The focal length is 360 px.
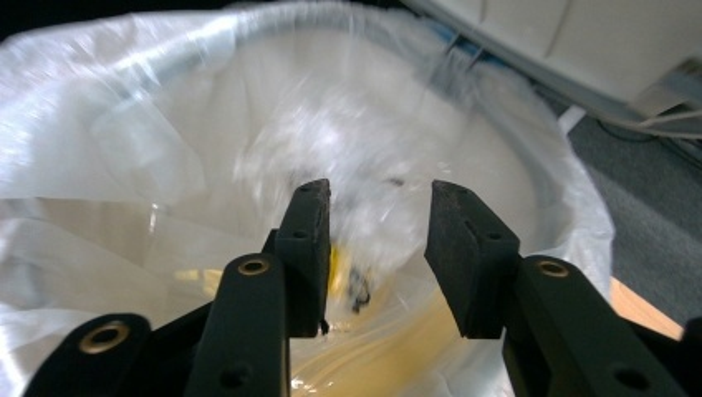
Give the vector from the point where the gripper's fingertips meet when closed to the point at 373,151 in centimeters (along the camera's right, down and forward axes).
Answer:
(0.4, -3.2, 8.6)

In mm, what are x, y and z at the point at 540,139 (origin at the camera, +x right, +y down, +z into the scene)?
(84, -26, 159)

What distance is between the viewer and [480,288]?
0.253ft

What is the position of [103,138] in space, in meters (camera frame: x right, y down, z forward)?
(-0.098, -0.024, 0.142)

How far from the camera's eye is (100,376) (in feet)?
0.16

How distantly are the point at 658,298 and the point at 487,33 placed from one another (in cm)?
139.1

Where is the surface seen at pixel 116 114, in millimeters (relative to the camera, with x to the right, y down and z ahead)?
(-96, -34, 147)

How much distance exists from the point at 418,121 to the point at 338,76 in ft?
0.17

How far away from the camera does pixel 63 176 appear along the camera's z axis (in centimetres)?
12.7

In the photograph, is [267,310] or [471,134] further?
[471,134]

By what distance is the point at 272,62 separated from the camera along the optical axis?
19.4cm

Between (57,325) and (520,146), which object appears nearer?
(57,325)

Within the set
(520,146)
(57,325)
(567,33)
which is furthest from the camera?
(520,146)

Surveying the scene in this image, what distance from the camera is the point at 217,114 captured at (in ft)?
0.61

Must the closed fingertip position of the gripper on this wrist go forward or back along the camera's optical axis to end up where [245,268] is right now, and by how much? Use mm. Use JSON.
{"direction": "back", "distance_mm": 40}

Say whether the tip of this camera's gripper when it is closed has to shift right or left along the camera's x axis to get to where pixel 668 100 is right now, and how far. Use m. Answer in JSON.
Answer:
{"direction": "right", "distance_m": 0.079}

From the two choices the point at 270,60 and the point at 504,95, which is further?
the point at 270,60

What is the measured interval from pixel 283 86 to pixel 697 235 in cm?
170.6

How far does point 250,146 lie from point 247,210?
0.116ft

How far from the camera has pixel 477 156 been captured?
186mm

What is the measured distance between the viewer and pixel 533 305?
63mm

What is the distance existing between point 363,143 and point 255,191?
63mm

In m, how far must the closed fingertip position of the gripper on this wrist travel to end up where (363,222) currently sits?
0.07

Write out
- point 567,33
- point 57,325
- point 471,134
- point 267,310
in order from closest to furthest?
point 267,310 → point 57,325 → point 567,33 → point 471,134

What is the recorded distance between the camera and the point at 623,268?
3.854ft

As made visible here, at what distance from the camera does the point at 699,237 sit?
128.8 centimetres
